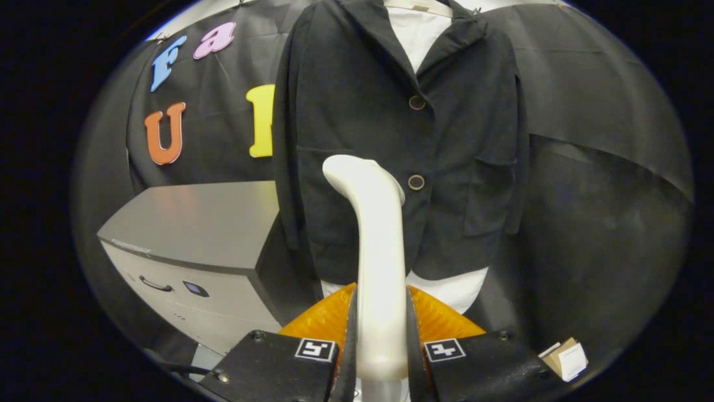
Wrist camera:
Need depth of the spot at pixel <497, 263> from the camera. (in meters) Reply in plain English.
That's 0.657 meters.
How far does the shirt hem at <461, 287> sit from the black jacket at <380, 134>, in meters? Reply in plain English.
I get 0.351 meters.
Please compute the straight-line distance between the spot at pixel <290, 261> and the spot at pixel <489, 67>. (in meters) Reply in plain English.
Roughly 0.517 meters.
Looking at this photo, would you say the spot at pixel <290, 261> is nearer to the camera than the spot at pixel <545, 263>? Reply YES or NO.
YES
Which one is more distant from the lens: the shirt hem at <461, 287> or the black jacket at <380, 134>? Reply in plain English.
Looks like the shirt hem.
If I'm looking through this camera, how far away is the spot at pixel <489, 67>, in meters? Reply in plain English.
Its depth is about 0.217 meters.
Let me know the depth of the spot at pixel <486, 109>. (in meters) Reply in plain English.
Maybe 0.246 meters.
Range to the spot at pixel <264, 245>, in meters? Reply in plain English.
0.263 meters.
